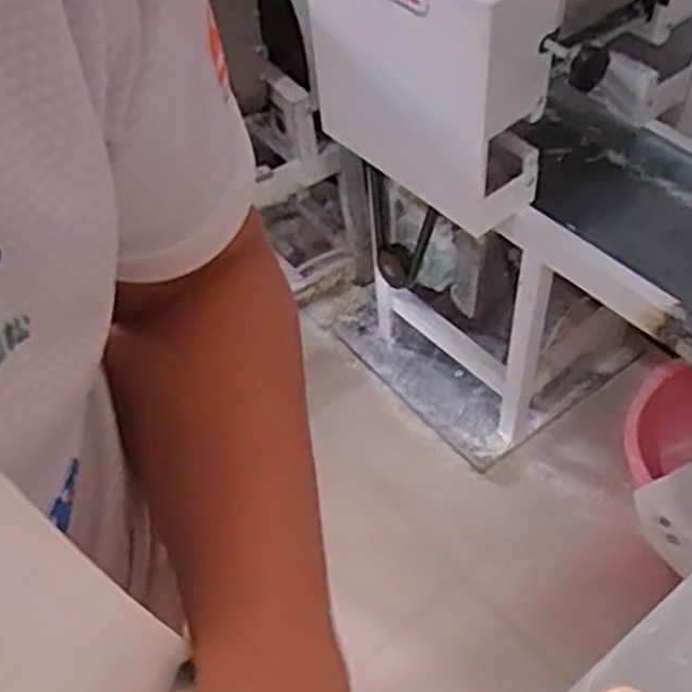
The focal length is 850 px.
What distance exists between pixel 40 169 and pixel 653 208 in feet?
4.515

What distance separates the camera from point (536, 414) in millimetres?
1770

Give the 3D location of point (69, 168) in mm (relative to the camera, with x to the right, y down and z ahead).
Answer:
(-73, -47, 241)

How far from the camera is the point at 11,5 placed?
0.213 m

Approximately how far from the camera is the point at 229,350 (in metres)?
0.375

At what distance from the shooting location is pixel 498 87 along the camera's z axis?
46.22 inches

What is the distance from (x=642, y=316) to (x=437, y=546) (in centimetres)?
58.9

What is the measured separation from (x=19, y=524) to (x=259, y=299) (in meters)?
0.198

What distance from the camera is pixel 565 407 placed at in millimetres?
1776

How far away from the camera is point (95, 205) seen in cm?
25.6

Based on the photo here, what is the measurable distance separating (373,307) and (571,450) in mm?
560

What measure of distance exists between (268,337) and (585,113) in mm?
1254

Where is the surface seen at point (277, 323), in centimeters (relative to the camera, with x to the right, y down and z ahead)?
(-3.0, -0.9, 39.0)

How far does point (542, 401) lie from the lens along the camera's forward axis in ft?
5.946

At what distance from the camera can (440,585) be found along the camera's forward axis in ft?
4.930

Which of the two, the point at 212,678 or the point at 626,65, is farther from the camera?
the point at 626,65

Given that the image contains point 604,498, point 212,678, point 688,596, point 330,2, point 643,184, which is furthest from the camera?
point 604,498

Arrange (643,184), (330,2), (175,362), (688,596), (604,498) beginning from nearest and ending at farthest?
(175,362) < (688,596) < (330,2) < (643,184) < (604,498)

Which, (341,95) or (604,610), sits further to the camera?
(604,610)

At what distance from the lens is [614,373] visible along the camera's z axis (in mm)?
1832

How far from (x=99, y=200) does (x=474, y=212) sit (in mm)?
1028

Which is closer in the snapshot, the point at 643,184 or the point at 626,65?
the point at 626,65

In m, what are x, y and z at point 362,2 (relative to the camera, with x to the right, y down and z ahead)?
(0.026, -0.457, 1.182)
